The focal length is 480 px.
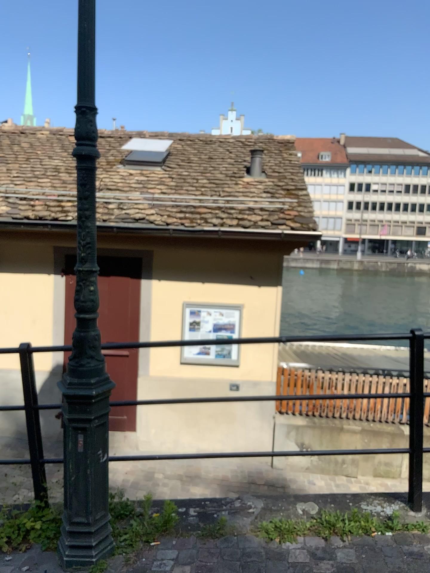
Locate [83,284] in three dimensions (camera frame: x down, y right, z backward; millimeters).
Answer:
(-2, -579, -2109)

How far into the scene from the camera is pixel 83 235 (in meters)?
2.09

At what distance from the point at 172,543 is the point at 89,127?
1.98 meters

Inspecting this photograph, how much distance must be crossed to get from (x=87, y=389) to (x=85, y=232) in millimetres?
694

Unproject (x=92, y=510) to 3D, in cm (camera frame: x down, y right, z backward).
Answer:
(104, -57, -224)

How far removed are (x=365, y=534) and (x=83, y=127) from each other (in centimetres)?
232

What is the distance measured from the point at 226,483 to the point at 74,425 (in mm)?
1115

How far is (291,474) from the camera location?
289 cm

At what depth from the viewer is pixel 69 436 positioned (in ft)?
7.11

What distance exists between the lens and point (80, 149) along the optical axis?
1.96m

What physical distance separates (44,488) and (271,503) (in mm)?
1238

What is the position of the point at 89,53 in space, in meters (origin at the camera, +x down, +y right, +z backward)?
(-0.89, -0.49, -1.87)

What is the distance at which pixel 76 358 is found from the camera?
2.15m

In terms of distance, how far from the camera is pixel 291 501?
265 cm

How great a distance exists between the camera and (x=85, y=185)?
79.4 inches

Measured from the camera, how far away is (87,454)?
86.6 inches

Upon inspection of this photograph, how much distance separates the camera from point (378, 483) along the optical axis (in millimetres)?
2758
